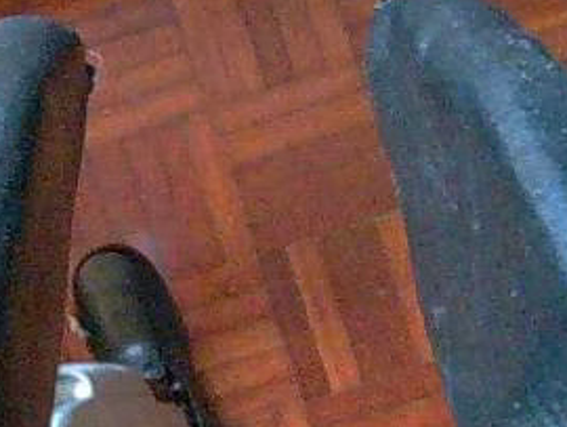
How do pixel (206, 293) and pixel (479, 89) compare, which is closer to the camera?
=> Pixel (479, 89).
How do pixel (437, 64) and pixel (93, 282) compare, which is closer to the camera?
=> Pixel (437, 64).
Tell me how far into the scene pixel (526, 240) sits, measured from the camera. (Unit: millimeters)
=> About 65 millimetres.
